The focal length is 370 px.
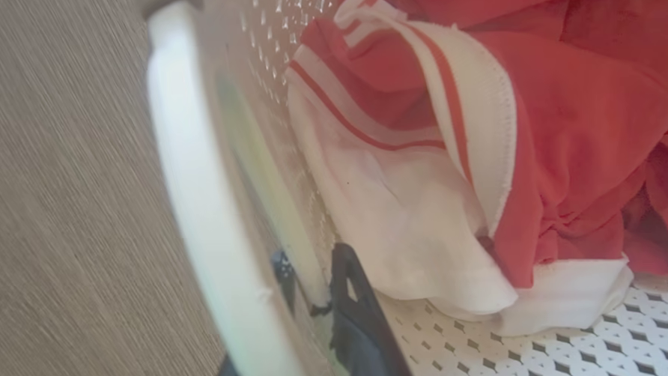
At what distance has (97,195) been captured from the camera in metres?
0.239

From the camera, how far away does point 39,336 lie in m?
0.251

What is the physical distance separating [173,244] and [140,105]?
0.310 feet

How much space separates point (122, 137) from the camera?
0.236m

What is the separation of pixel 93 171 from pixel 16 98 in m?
0.065

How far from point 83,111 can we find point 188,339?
0.172 meters

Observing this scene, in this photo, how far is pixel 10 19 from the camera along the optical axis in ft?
0.724

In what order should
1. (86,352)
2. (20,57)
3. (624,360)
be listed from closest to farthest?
(624,360), (20,57), (86,352)

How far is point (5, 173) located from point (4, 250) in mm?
55

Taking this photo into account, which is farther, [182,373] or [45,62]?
[182,373]

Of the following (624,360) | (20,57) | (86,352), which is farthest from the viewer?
(86,352)

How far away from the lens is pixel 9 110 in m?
0.228

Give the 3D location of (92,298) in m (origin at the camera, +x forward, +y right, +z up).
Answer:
(0.250, -0.172, -0.078)

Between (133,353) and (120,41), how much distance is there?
21.7 cm

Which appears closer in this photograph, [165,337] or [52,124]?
[52,124]

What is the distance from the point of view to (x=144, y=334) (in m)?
0.257

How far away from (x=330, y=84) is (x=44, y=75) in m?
0.196

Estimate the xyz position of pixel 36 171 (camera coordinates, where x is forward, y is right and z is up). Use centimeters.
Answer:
(23.4, -19.7, 1.1)

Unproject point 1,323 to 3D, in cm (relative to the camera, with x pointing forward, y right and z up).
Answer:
(24.8, -24.2, -9.8)

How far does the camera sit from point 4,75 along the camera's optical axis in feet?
0.737

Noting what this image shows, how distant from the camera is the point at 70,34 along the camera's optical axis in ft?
0.739

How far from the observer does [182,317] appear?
0.258 m
